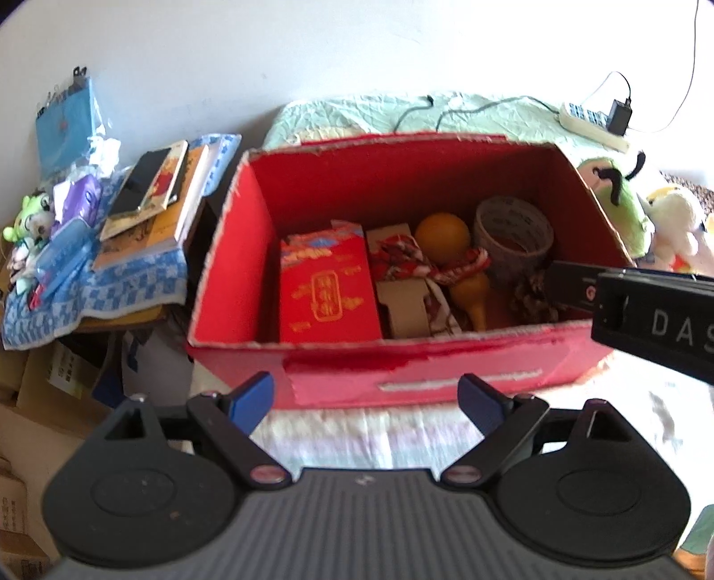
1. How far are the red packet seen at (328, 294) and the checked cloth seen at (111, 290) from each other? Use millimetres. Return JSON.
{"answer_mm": 363}
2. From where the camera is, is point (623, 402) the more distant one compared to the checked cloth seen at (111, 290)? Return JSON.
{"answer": false}
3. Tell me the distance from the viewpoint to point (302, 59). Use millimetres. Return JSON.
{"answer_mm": 519}
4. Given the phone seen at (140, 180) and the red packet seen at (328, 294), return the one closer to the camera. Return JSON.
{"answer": "red packet"}
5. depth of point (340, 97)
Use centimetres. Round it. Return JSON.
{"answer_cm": 59}
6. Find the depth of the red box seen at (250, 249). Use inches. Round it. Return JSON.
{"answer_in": 11}
